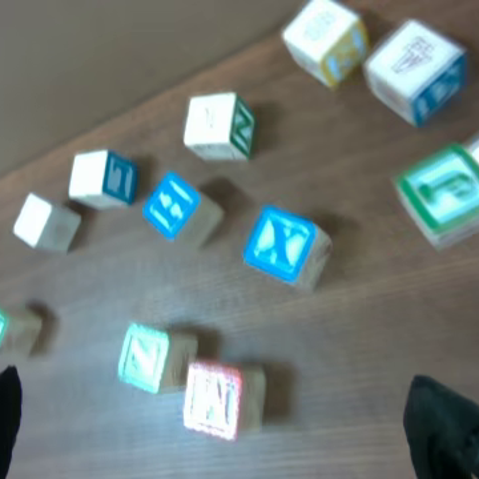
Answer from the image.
<question>Turn this picture upside down. Is the small wooden cube seen at <159, 351> then on the right or left of the blue-edged cube seen at <289, 246>?
A) right
B) left</question>
<answer>A</answer>
<question>In the camera image, the small wooden cube seen at <159, 351> is present on which side of the blue-edged cube seen at <289, 246>: left or right?
A) right
B) left</question>
<answer>B</answer>
